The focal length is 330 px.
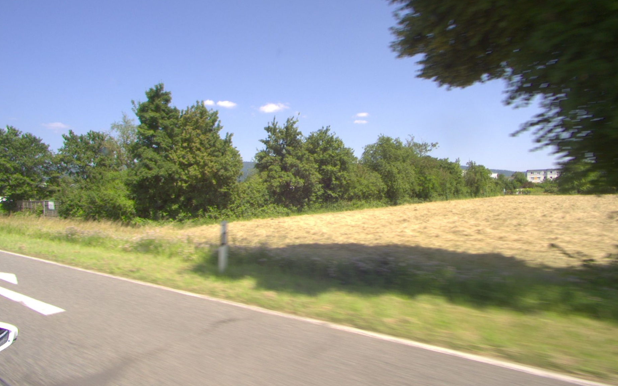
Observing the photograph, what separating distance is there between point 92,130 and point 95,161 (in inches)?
174

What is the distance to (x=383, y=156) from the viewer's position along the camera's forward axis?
178ft

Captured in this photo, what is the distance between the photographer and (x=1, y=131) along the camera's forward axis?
114 feet

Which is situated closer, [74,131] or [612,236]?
[612,236]

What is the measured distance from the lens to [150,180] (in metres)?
24.0

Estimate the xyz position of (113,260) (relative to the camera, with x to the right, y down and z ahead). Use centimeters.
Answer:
(-453, 151, 757)

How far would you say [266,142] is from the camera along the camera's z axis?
127 feet

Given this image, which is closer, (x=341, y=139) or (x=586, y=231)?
(x=586, y=231)

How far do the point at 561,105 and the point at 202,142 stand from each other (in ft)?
82.2

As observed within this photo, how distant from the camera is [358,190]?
155 ft

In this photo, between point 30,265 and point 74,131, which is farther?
point 74,131

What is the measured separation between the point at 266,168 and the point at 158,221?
16.1 m

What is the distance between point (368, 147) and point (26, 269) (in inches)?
2088

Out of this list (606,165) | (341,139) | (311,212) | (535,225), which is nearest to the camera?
(606,165)

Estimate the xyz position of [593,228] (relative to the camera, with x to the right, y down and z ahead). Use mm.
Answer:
(19554, 2363, 22568)

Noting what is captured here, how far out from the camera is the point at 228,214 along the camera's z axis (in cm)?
3150

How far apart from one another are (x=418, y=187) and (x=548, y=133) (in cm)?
5729

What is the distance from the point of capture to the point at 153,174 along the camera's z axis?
23242 millimetres

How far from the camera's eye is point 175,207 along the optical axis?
26.0 metres

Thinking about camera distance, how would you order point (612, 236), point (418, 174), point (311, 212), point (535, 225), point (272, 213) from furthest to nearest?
1. point (418, 174)
2. point (311, 212)
3. point (272, 213)
4. point (535, 225)
5. point (612, 236)

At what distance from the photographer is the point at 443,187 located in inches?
2910

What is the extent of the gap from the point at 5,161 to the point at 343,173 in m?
36.1

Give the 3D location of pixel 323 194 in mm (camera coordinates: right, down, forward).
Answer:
(1880, 126, 42389)
